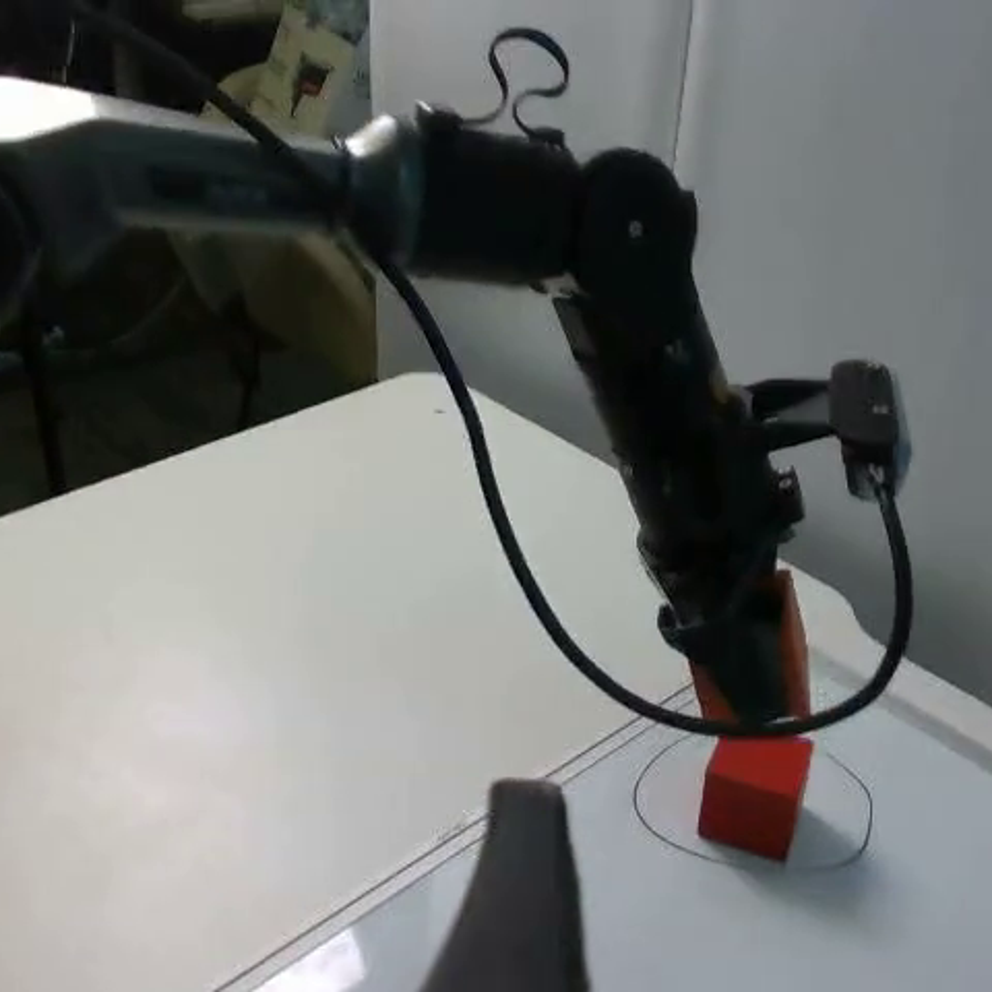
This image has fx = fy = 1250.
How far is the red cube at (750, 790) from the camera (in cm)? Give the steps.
True span ≈ 5.0 cm
Edges: (706, 781), (801, 801)
Apparent span = √((801 − 706)² + (801 − 781)²) = 97 px
Depth = focal length × true span / apparent span = 1250 × 5.0 / 97 = 64.4 cm
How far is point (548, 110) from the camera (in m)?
1.069
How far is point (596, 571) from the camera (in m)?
0.946
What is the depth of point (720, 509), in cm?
51.8
